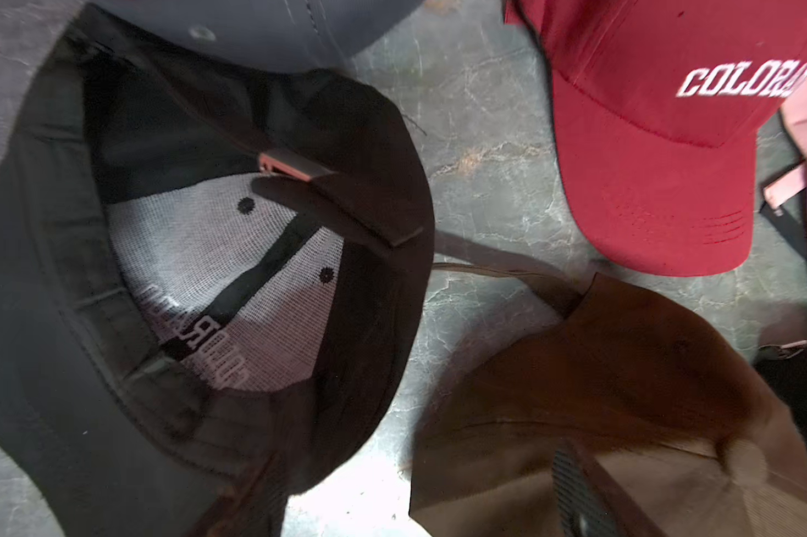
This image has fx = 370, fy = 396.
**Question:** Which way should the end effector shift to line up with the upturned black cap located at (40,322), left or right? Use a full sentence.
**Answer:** To line up with the upturned black cap located at (40,322), the gripper must shift left.

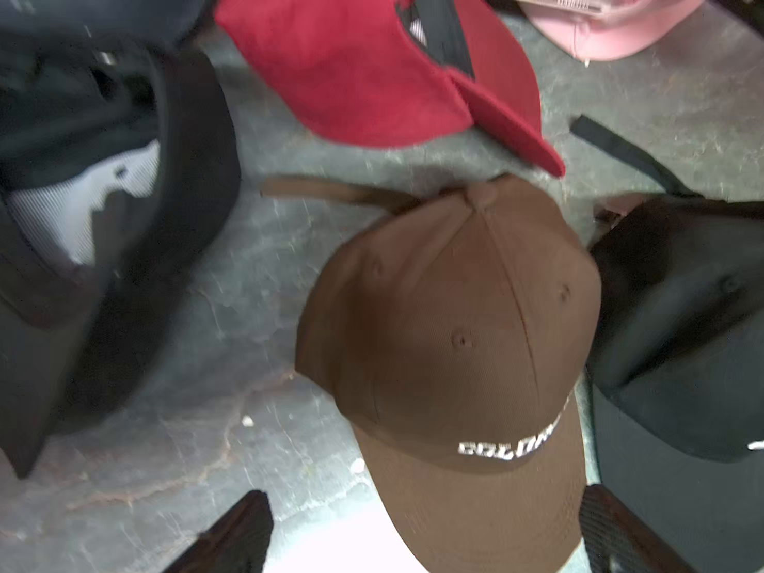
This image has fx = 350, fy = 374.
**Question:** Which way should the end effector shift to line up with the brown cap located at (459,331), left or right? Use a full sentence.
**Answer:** To line up with the brown cap located at (459,331), the gripper must shift right.

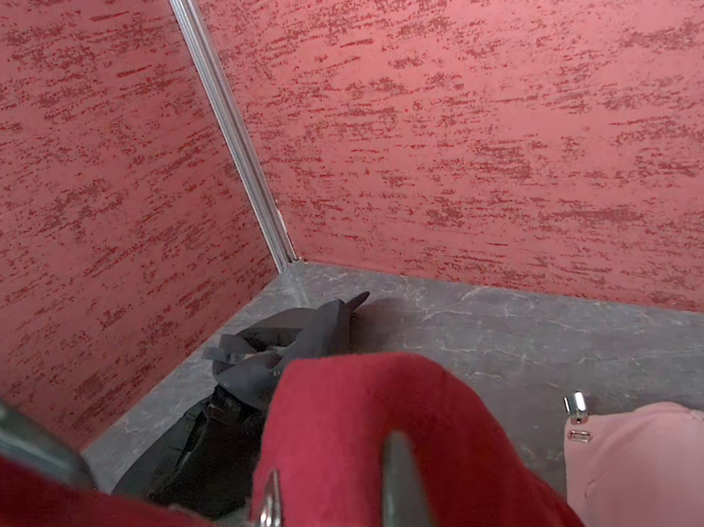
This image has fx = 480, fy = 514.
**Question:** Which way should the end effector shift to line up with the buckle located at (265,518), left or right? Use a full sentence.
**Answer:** To line up with the buckle located at (265,518), the gripper must shift left.

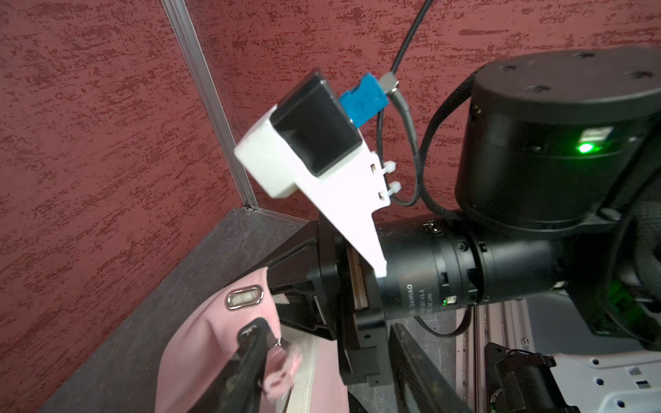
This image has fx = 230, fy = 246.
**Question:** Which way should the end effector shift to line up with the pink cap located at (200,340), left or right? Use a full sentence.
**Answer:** To line up with the pink cap located at (200,340), the gripper must shift left.

